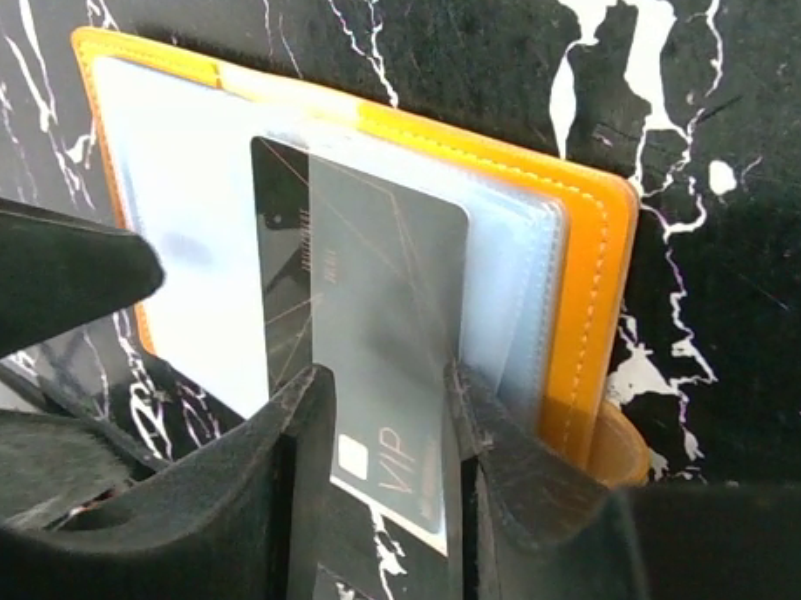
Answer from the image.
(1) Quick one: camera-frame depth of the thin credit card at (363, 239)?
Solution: The distance from the camera to the thin credit card at (363, 239) is 0.152 m.
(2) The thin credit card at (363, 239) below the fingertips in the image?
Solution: No.
